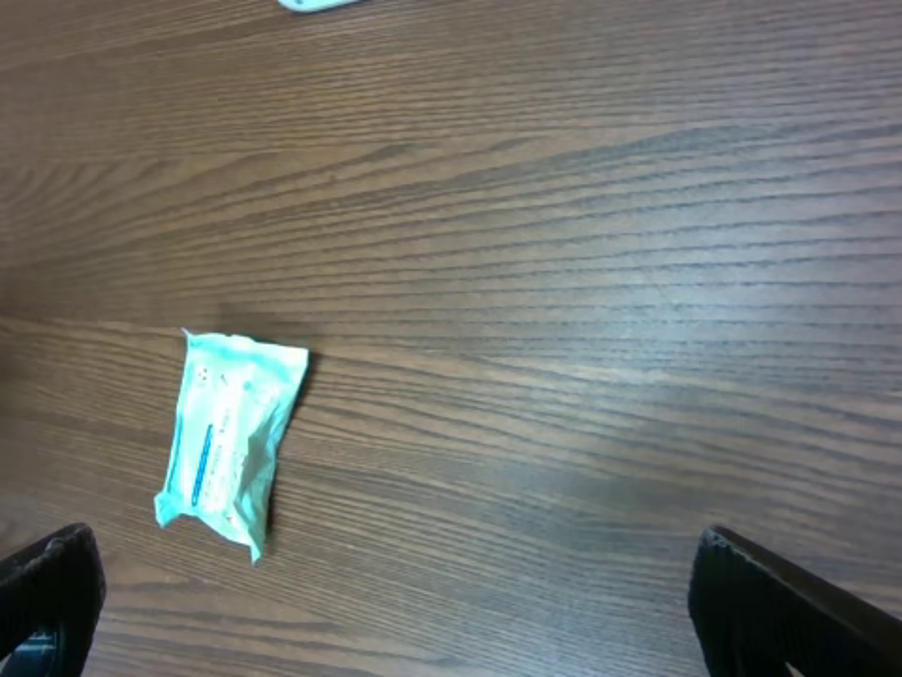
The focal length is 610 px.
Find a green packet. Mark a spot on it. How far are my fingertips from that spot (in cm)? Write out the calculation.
Where the fingertips would meet: at (391, 559), depth ≈ 9.5 cm
Green packet: at (241, 378), depth ≈ 36.6 cm
Forward = object depth − fingertip depth = 36.6 − 9.5 = 27.1 cm
Right of the fingertips ≈ -9.0 cm
Down from the fingertips ≈ -0.9 cm
Straight-line distance = √(forward² + right² + down²) = √(27.1² + (-9.0)² + (-0.9)²) = 28.6 cm
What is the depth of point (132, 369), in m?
0.43
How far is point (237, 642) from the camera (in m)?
0.38
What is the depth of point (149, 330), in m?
0.43
